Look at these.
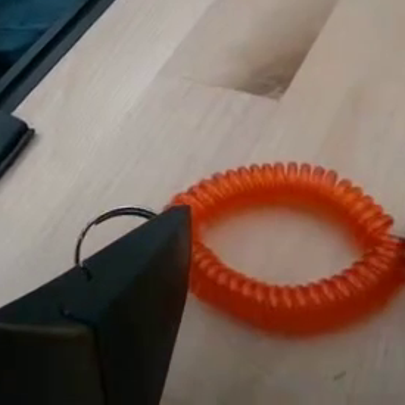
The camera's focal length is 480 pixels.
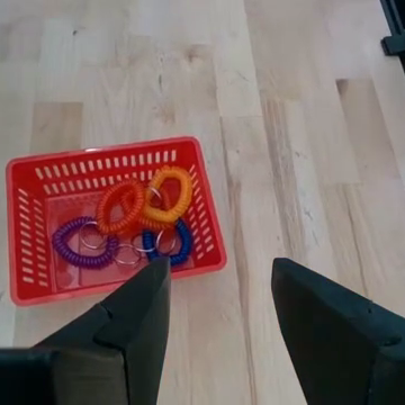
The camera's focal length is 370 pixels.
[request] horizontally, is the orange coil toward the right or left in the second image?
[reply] left
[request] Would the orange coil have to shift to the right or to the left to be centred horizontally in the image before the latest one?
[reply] left
